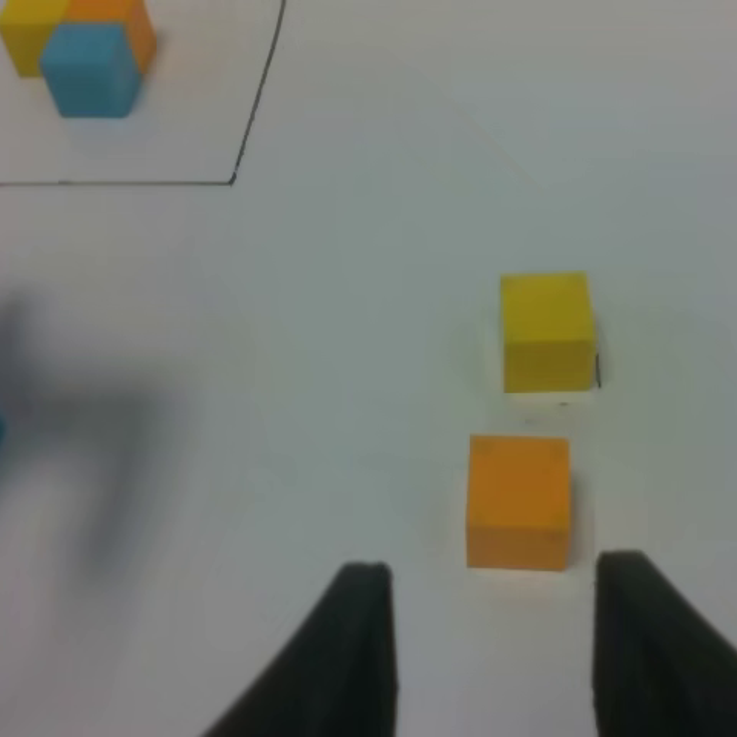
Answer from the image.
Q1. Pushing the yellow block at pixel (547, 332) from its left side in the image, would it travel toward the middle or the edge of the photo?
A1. The edge

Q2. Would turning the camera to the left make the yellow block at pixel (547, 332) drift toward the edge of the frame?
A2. Yes

